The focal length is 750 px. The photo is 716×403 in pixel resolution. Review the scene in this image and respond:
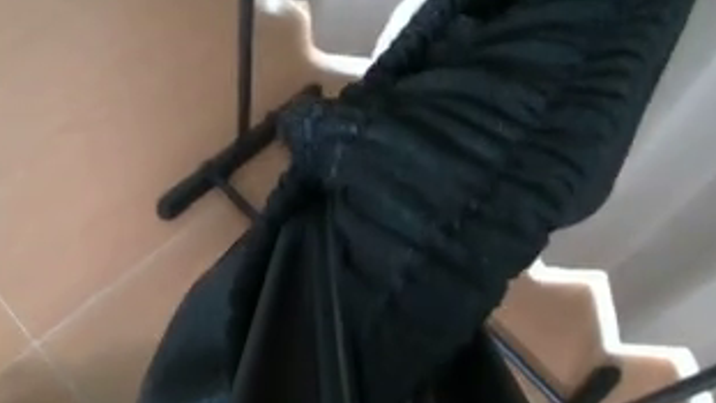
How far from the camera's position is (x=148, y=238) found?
4.413 feet

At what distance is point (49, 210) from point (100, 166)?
4.98 inches

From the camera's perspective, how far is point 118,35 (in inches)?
60.54

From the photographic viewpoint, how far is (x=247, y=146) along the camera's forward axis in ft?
4.65

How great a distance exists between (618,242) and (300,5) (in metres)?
0.80

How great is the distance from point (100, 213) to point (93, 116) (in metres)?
0.21

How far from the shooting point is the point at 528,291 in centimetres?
140.1

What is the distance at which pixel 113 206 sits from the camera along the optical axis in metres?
1.36

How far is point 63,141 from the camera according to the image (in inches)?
55.49

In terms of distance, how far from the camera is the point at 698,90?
0.92m

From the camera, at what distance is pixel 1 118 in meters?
1.41

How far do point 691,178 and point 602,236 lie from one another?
21.5 cm

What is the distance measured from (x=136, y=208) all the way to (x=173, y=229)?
0.264ft

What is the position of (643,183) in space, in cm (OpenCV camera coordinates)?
(40.2, -2.4, 110.8)

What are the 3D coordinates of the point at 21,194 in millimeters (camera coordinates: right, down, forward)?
(-623, -14, 1345)

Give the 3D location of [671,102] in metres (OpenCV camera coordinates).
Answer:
(0.379, -0.119, 0.963)

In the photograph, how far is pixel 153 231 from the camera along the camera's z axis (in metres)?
1.35

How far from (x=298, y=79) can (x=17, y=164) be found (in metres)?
0.57
